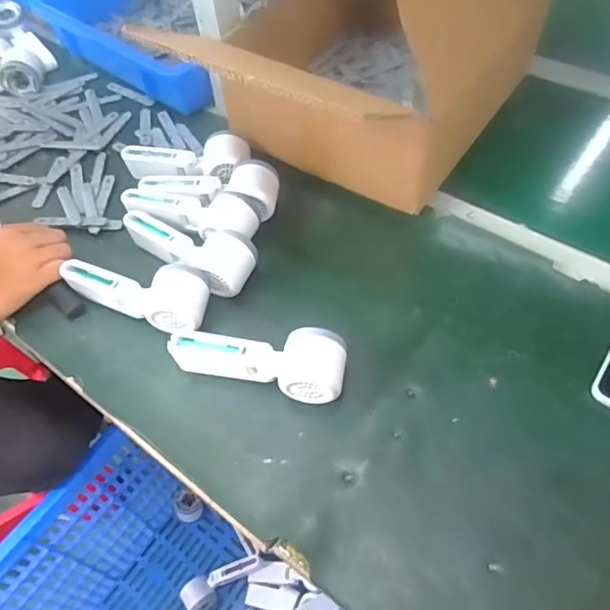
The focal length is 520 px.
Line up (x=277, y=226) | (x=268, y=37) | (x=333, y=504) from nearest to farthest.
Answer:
(x=333, y=504), (x=277, y=226), (x=268, y=37)

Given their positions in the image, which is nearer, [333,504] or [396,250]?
[333,504]

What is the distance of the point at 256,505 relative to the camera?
1.472 feet

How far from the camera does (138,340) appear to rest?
1.818ft

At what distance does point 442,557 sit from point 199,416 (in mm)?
245

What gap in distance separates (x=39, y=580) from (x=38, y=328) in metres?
0.548

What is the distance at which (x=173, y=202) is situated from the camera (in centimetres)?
61.8

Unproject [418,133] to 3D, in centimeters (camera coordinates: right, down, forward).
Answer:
(11.2, -16.8, 51.6)

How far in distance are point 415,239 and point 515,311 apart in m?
0.134

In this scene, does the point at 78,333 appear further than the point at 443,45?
Yes

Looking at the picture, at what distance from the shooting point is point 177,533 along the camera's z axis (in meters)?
1.121

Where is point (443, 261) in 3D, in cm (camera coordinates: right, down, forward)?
(15.4, -4.8, 58.1)

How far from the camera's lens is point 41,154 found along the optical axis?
73.9 cm

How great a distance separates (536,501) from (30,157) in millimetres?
751

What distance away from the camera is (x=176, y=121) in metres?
0.765

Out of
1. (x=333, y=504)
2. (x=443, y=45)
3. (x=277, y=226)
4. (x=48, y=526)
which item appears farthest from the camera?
(x=48, y=526)

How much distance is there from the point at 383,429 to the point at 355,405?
0.035 metres

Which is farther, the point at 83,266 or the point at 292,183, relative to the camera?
the point at 292,183

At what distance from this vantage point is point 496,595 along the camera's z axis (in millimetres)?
402

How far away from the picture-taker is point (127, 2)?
926 millimetres

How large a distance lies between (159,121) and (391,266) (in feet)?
1.395

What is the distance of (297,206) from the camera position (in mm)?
657

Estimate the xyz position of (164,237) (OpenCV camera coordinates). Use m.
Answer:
(-0.156, -0.075, 0.586)
